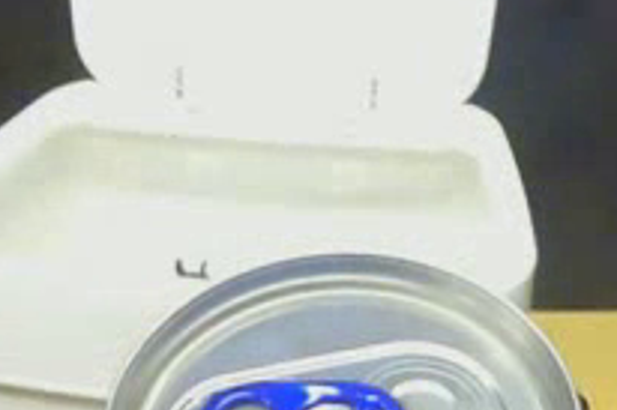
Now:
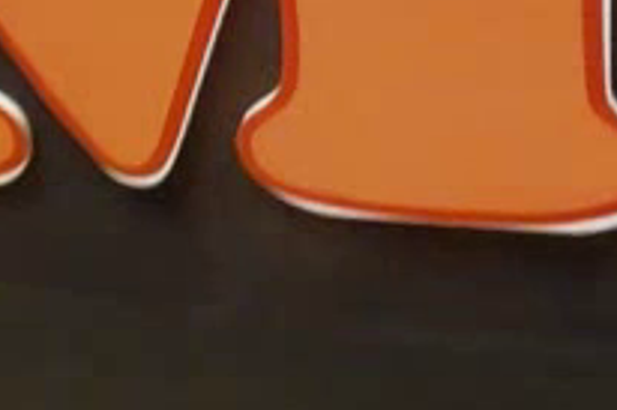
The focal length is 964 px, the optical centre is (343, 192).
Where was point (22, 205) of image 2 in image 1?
out of view
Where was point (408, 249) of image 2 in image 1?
out of view
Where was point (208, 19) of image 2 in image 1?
out of view
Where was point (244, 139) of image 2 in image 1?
out of view
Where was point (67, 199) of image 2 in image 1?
out of view
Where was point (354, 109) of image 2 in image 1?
out of view
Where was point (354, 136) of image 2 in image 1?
out of view
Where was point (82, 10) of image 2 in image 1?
out of view
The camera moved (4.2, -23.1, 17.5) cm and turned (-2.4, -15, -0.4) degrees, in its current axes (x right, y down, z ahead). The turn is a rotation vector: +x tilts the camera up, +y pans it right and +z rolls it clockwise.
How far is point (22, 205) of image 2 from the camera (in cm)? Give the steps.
Same point in image 1: out of view, so can't triangulate
Estimated depth ≈ 37.0 cm
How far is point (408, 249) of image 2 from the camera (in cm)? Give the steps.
Same point in image 1: out of view, so can't triangulate
Estimated depth ≈ 34.0 cm
